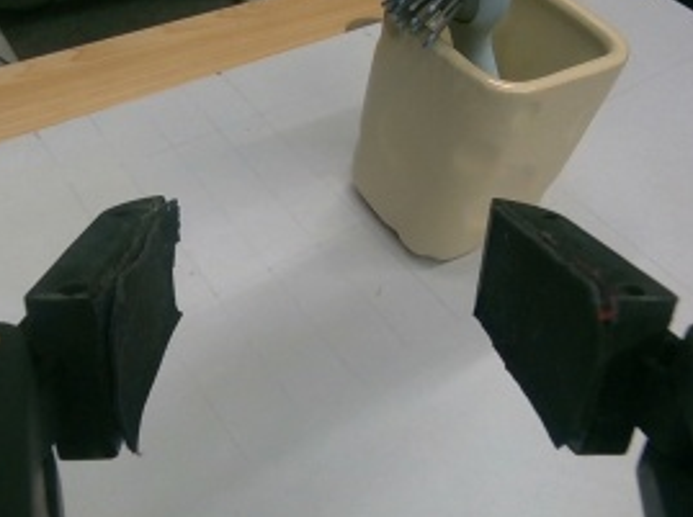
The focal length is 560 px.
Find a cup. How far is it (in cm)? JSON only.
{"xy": [488, 132], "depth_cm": 21.3}
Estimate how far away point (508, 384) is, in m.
0.251
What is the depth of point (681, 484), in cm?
7.0
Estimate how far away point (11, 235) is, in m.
0.274
